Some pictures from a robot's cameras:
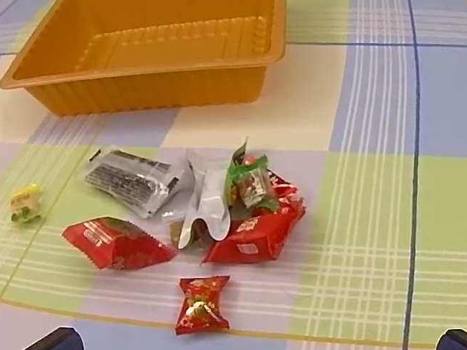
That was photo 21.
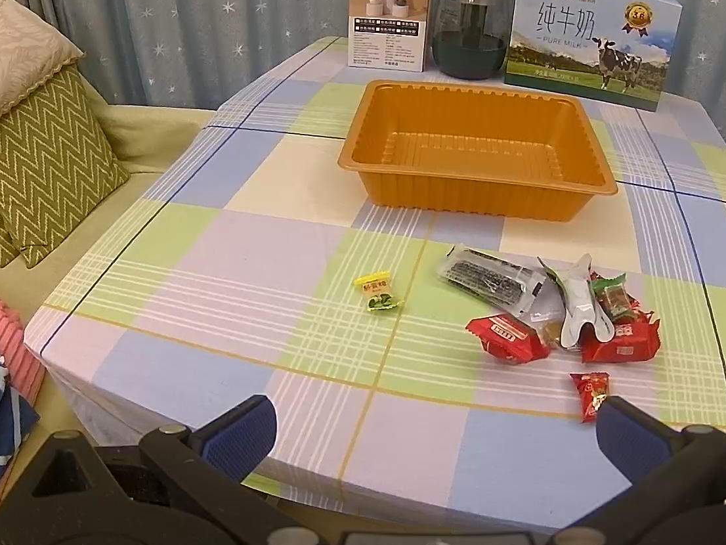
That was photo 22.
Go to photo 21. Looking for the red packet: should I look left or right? left
